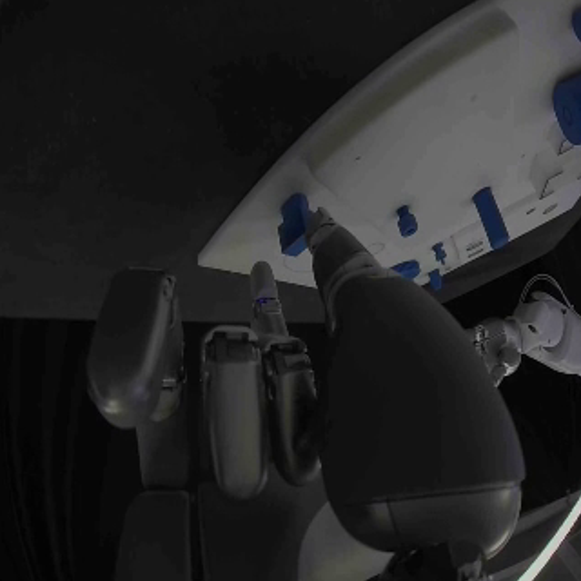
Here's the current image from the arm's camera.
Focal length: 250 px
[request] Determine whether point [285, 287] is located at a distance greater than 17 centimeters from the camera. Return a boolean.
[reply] True
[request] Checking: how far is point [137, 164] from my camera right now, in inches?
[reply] The depth is 4.2 inches.
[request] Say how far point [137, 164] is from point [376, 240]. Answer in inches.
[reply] 7.9 inches
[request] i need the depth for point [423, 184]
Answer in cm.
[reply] Looks like 13.3 centimeters.
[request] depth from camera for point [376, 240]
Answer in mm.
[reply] It's 223 millimeters away.
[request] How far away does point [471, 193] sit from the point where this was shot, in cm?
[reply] The depth is 14.7 centimeters.
